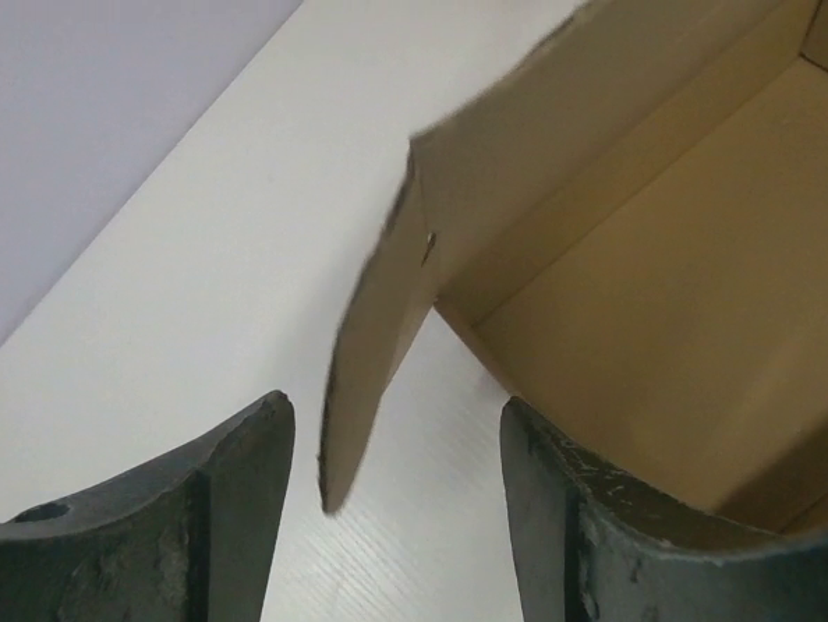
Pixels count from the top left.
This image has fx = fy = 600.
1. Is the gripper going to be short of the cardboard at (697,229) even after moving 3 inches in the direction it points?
Yep.
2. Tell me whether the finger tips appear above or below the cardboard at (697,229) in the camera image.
The finger tips appear below the cardboard at (697,229) in the camera image.
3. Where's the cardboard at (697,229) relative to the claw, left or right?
Right for the cardboard at (697,229).
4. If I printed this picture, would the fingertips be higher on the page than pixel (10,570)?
Yep.
